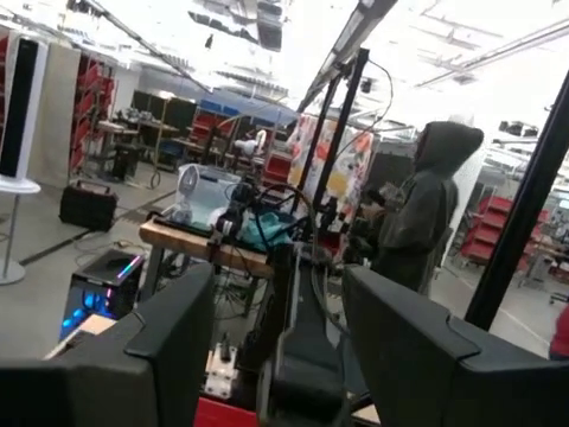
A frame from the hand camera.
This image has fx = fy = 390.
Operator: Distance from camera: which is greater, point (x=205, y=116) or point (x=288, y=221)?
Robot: Point (x=205, y=116) is further.
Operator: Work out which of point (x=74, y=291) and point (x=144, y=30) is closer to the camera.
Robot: point (x=74, y=291)
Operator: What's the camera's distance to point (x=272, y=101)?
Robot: I'd say 550 cm.
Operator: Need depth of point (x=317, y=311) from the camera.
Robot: Depth: 44 cm.
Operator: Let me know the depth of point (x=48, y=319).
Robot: Roughly 226 cm from the viewpoint.
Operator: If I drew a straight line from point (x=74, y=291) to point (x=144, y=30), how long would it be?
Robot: Close to 479 cm.
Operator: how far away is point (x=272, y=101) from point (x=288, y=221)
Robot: Around 375 cm, point to point.
